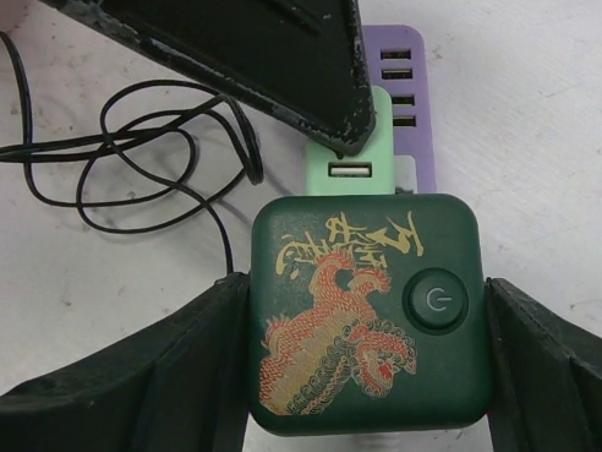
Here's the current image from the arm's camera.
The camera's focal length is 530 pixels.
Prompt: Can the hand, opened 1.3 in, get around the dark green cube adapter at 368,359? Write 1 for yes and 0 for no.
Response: 0

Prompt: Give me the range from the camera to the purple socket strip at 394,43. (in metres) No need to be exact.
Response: 0.22 m

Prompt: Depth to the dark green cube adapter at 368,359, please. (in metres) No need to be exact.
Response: 0.12 m

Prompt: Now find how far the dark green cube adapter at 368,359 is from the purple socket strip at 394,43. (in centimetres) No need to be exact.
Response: 15 cm

